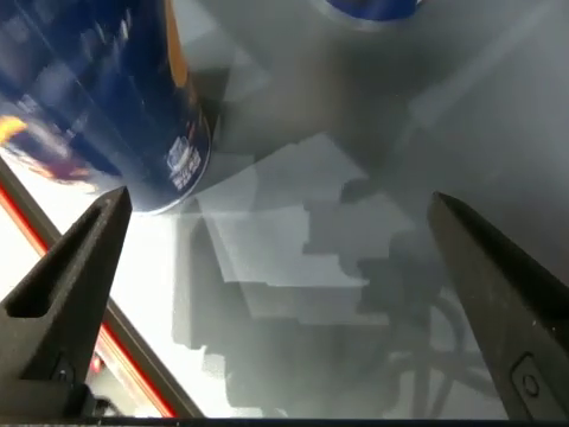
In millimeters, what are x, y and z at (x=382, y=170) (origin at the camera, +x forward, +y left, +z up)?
(191, -47, 21)

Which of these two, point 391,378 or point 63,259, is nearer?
point 63,259

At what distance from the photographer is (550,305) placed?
0.082m

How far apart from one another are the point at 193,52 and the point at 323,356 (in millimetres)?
163

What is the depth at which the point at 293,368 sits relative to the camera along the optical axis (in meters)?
0.167

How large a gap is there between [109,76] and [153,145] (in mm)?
39

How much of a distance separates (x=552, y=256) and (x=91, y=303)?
197 millimetres

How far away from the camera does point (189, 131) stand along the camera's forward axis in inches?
5.49

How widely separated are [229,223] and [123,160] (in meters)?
0.074

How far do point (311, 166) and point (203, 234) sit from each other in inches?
2.39

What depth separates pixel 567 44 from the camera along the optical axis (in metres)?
0.213

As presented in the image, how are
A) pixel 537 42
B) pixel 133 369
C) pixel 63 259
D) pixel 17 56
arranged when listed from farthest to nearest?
pixel 537 42 → pixel 133 369 → pixel 63 259 → pixel 17 56

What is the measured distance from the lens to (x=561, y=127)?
203 mm

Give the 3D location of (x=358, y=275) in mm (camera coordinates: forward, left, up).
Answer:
(179, -33, -28)

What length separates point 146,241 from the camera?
17.6 centimetres

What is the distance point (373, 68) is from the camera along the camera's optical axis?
0.203 meters

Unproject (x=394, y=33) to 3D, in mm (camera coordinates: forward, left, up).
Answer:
(208, -57, 95)

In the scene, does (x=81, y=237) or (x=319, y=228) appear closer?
(x=81, y=237)

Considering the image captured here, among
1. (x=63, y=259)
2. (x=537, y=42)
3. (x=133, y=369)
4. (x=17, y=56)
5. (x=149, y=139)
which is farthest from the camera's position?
(x=537, y=42)

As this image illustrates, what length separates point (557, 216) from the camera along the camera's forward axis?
0.193 metres

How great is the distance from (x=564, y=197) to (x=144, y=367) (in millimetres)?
211

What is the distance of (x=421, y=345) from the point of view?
6.85 inches

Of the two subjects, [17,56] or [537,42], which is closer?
[17,56]
